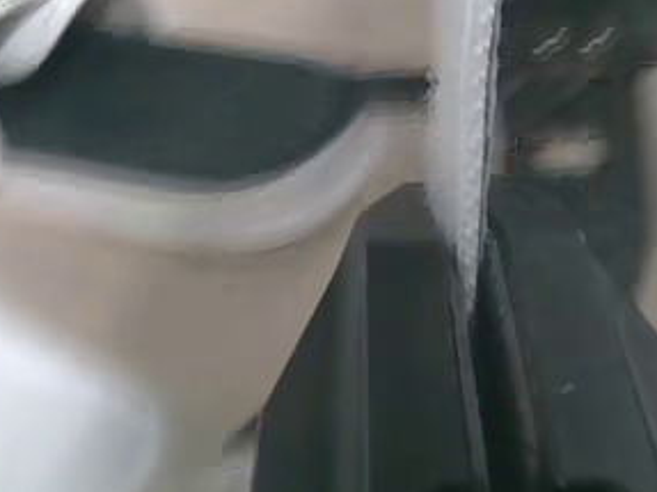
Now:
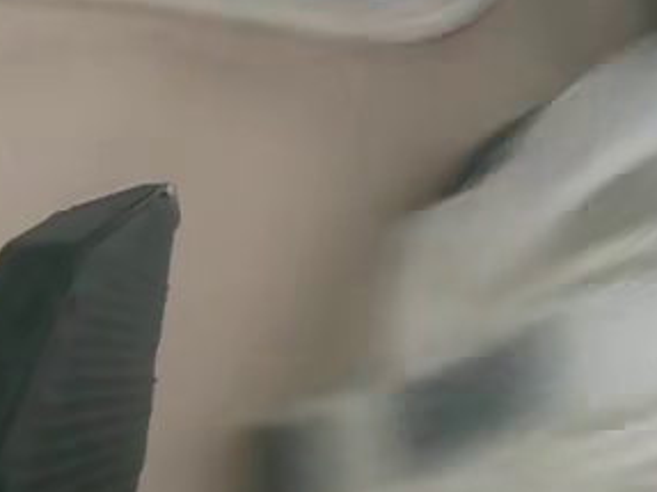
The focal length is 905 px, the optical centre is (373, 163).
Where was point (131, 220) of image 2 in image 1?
on the gripper
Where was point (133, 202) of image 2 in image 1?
on the gripper
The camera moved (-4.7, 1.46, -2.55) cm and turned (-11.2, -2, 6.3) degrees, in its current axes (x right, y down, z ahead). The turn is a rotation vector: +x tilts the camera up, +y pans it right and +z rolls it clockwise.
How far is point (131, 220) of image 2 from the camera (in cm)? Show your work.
Match in image 1: it moves with the camera, so can't triangulate
Estimated depth ≈ 8.8 cm
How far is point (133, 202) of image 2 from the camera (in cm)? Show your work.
Match in image 1: it moves with the camera, so can't triangulate
Estimated depth ≈ 9.4 cm
